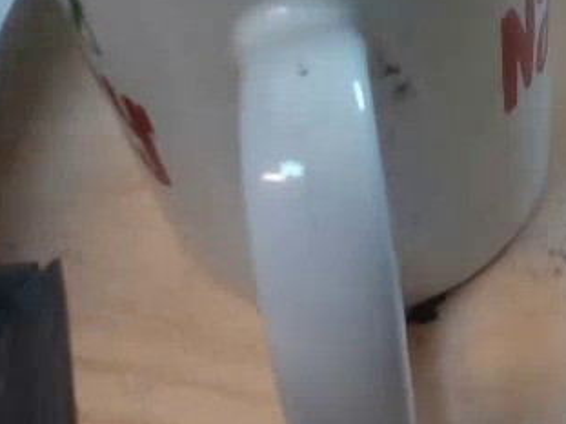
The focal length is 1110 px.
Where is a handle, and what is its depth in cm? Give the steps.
Position in the image: (313, 173)
Edge pixels: (252, 251), (390, 230)
Span in the image = √((390 - 252)² + (251 - 230)²) = 140 px
Actual span ≈ 1.7 cm
Distance from the camera = focal length × actual span / span in the image = 1110 × 1.7 / 140 = 13.5 cm
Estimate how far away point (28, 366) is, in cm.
9.7
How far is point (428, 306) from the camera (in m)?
0.209
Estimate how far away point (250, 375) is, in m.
0.204
